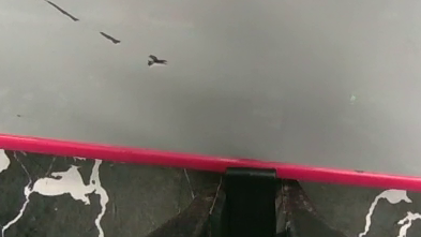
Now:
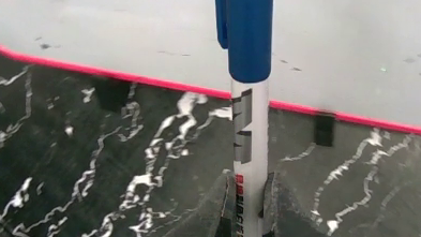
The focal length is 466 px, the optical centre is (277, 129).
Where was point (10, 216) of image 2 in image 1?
out of view
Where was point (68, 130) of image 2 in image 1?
out of view
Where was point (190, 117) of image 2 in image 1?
out of view
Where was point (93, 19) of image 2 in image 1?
out of view
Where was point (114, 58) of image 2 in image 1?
out of view
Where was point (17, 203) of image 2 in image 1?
out of view
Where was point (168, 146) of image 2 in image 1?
out of view
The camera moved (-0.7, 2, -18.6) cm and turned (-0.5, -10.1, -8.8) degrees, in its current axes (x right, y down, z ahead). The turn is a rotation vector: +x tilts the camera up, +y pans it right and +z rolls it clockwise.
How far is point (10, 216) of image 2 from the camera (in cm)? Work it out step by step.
Same point in image 1: out of view, so can't triangulate
Depth by eye: about 37.7 cm
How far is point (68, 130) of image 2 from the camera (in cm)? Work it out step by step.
Same point in image 1: out of view, so can't triangulate
Depth by eye: about 36.9 cm
